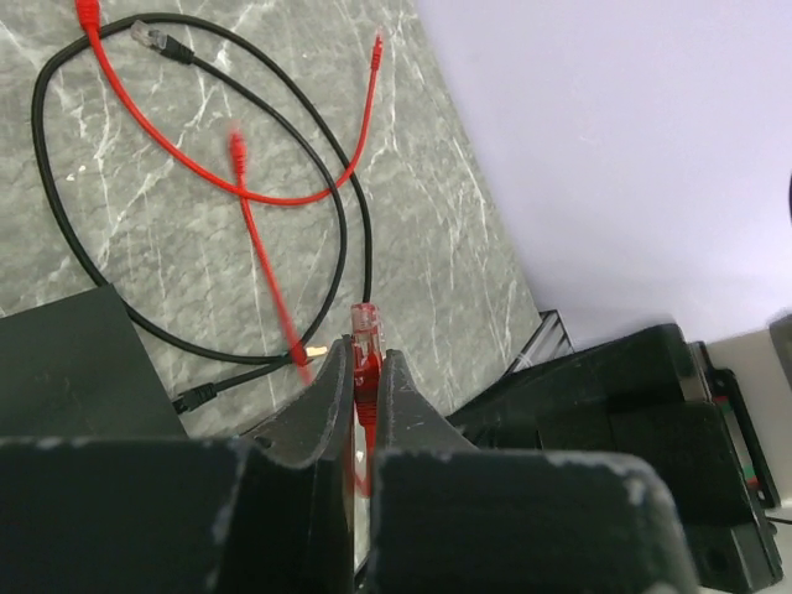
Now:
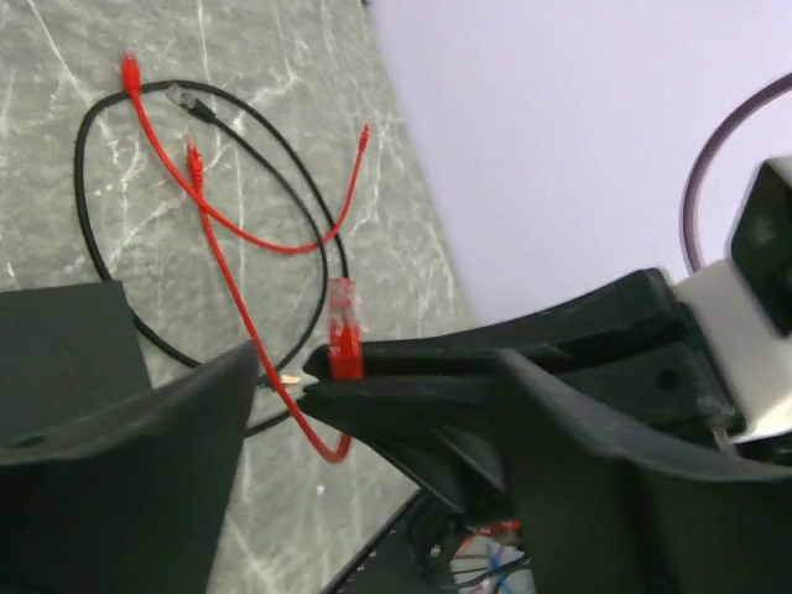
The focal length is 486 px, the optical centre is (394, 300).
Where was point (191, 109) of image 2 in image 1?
[163, 50]
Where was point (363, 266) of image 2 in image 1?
[384, 205]
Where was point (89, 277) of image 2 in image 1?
[79, 280]
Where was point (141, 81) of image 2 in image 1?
[98, 20]
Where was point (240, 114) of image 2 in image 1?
[223, 45]
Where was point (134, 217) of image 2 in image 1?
[117, 198]
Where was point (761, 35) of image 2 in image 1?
out of view
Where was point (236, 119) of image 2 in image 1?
[220, 52]
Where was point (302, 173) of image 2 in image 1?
[305, 107]
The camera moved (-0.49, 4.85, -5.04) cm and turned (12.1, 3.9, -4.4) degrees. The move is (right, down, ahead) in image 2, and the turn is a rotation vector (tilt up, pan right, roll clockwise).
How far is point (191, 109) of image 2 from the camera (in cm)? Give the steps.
In image 1: (163, 50)
Lens distortion: small
Without the rotation = (163, 50) rotated by (-12.1, -3.9, 4.4) degrees = (158, 146)
Disparity in y = 146 − 109 = 37 px
Pixels from centre = 146 − 300 = -154 px
Depth = (focal length × move down − pixels from centre × move ahead) ÷ disparity = (486 × 4.85 − (-154) × (-5.04)) ÷ 37 = (2357.1 − 776.16) ÷ 37 = 1580.94 ÷ 37 = 42.7 cm
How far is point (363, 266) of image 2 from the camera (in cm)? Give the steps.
In image 1: (384, 205)
Lens distortion: small
Without the rotation = (384, 205) rotated by (-12.1, -3.9, 4.4) degrees = (355, 307)
Disparity in y = 307 − 266 = 41 px
Pixels from centre = 307 − 300 = 7 px
Depth = (focal length × move down − pixels from centre × move ahead) ÷ disparity = (486 × 4.85 − 7 × (-5.04)) ÷ 41 = (2357.1 − (-35.28)) ÷ 41 = 2392.38 ÷ 41 = 58.4 cm
